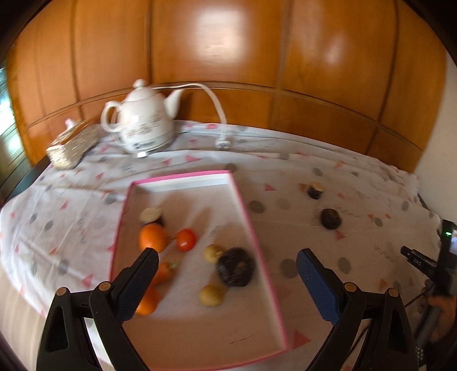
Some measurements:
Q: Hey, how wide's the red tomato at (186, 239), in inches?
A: That'd be about 1.1 in.
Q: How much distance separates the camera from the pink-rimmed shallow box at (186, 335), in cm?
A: About 15.1 cm.
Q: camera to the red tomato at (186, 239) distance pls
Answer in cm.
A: About 22.0 cm from the camera.
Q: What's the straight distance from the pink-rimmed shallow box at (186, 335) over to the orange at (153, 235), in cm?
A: The distance is about 13.1 cm.
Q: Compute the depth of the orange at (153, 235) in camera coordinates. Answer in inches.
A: Estimated at 8.1 in.
